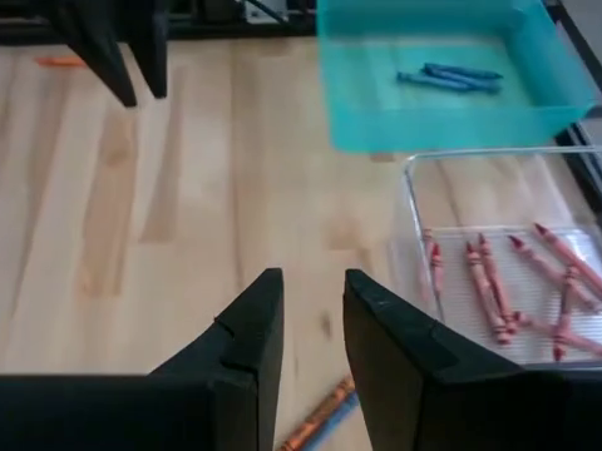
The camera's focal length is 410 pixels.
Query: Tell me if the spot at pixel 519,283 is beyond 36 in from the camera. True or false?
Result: false
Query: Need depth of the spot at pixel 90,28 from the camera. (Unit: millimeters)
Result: 236 mm from the camera.
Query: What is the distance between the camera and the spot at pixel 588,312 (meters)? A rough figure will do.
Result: 0.36 m.
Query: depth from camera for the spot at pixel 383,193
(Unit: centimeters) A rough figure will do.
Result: 41 cm from the camera.
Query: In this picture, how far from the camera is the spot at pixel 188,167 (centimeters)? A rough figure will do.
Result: The camera is 41 cm from the spot at pixel 188,167.
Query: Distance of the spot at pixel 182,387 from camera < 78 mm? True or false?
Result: true
